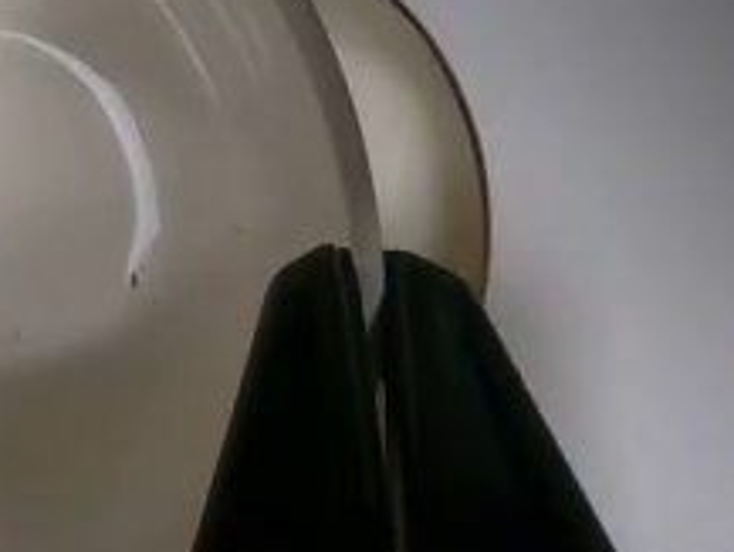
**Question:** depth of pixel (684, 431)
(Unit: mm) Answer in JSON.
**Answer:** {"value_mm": 220}

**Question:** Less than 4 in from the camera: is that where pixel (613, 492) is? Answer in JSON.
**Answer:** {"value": false}

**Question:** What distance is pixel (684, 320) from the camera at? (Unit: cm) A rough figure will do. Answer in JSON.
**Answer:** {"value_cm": 22}

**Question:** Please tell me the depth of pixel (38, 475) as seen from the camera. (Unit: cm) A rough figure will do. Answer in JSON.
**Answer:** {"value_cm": 19}

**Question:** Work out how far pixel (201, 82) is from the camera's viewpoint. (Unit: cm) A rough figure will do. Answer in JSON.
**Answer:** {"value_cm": 16}

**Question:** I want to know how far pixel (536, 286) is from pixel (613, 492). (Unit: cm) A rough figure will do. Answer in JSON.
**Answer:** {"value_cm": 4}

